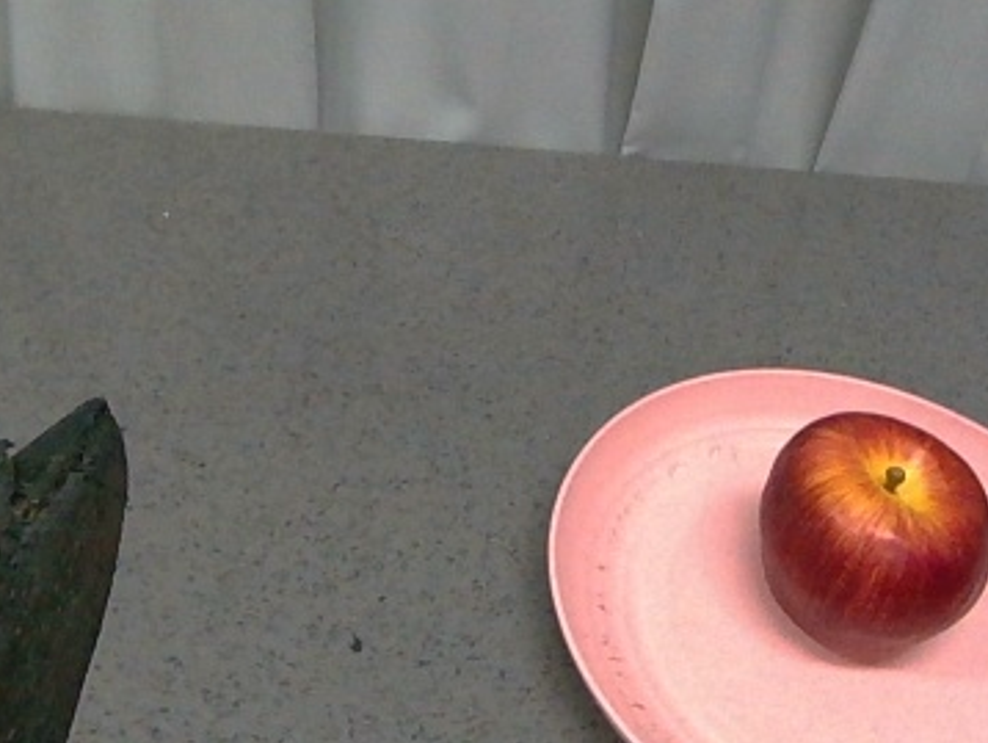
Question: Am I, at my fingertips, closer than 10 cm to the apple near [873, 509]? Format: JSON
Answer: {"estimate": false}

